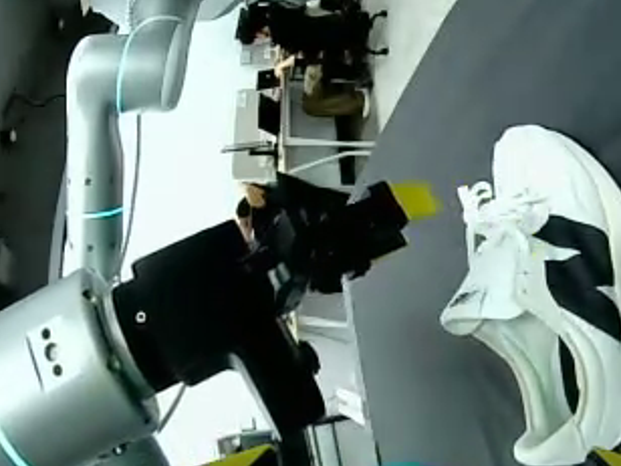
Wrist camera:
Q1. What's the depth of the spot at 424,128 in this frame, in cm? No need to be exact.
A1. 64cm.

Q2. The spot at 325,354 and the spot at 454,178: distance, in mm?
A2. 2835mm.

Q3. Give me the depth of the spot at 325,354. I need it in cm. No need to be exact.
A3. 320cm.

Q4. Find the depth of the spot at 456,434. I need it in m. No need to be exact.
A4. 0.54m.

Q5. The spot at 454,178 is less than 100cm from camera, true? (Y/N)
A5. Y.

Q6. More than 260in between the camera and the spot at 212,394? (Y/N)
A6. N.

